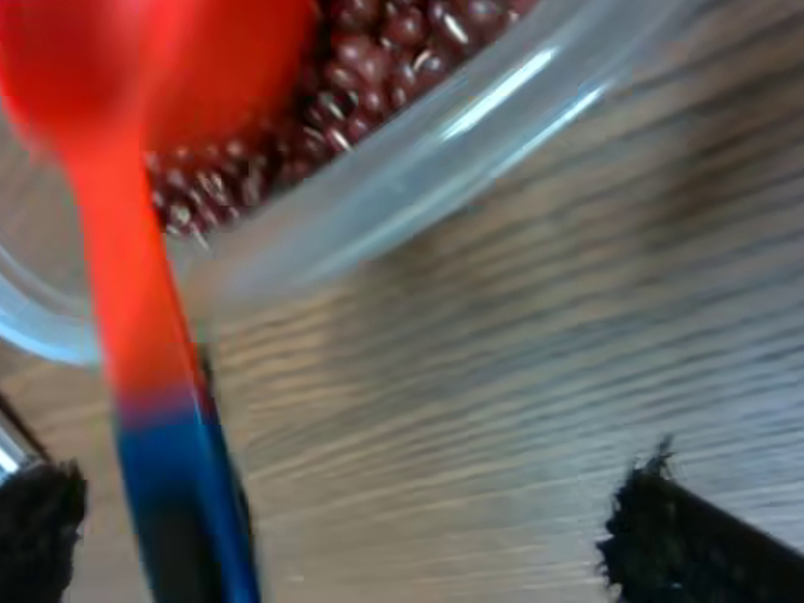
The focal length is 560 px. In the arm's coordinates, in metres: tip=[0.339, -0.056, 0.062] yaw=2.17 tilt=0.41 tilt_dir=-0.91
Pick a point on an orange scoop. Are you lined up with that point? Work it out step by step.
Orange scoop: at (131, 65)
Going straight down, the gripper lands at: (457, 316)
Offset right in the picture: about -0.036 m
Offset up in the picture: about 0.067 m
Picture right, in the arm's axes = (cos(yaw), sin(yaw)) = (cos(2.17), sin(2.17)) = (-0.564, 0.826)
Picture up, in the arm's axes = (-sin(yaw), cos(yaw)) = (-0.826, -0.564)
Move = offset right * picture right + offset up * picture up = -0.036 * (-0.564, 0.826) + 0.067 * (-0.826, -0.564) = (-0.035, -0.068) m
Goal = tip + move = (0.339, -0.056) + (-0.035, -0.068) = (0.304, -0.124) m
Length of the move = sqrt((-0.035)^2 + (-0.068)^2) = 0.076 m
Lined up (within 0.02 m)? 0.076 >= 0.02, so no
